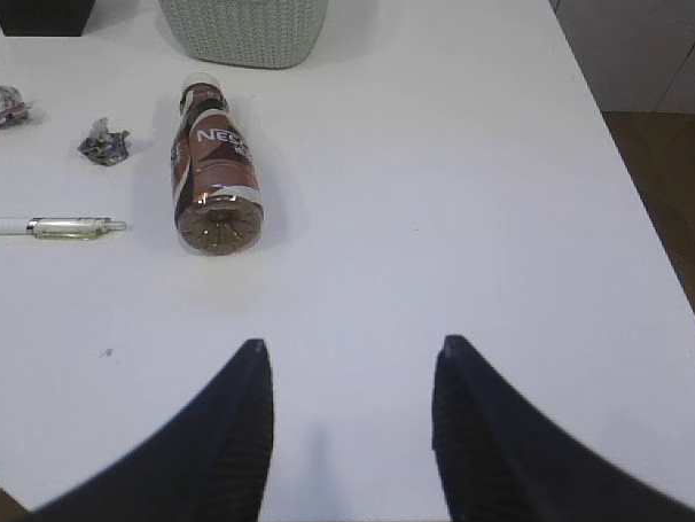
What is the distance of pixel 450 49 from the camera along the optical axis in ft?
1.87

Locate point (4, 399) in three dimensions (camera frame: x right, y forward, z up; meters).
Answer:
(-0.198, 0.335, -0.080)

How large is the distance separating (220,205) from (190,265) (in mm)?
58

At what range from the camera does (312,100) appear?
0.51 meters

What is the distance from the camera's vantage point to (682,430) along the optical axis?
0.34 meters

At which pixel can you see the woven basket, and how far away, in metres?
[242, 33], 0.490 metres

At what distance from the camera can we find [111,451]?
1.056 feet

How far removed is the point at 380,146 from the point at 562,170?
15.5 cm

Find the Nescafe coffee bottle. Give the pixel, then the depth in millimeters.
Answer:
(217, 171), 368 millimeters

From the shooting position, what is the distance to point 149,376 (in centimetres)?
34.8

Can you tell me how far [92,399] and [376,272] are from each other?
0.639ft

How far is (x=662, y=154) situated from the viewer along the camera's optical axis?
1571 millimetres

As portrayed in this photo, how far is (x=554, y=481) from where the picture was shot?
70 mm

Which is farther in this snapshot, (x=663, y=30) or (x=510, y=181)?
(x=663, y=30)

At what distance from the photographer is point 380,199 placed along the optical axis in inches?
17.37

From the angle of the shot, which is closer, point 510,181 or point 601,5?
point 510,181

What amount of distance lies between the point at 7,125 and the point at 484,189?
39.5 centimetres

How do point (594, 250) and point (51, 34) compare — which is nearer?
point (594, 250)

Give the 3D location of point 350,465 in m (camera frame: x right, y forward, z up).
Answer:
(0.002, 0.323, -0.115)
